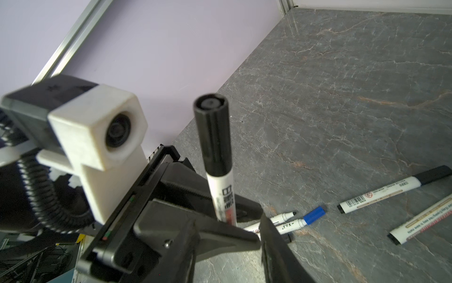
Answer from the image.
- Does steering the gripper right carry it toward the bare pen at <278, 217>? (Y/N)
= Y
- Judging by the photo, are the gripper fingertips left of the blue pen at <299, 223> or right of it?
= left
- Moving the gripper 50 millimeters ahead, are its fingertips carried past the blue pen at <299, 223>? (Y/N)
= N
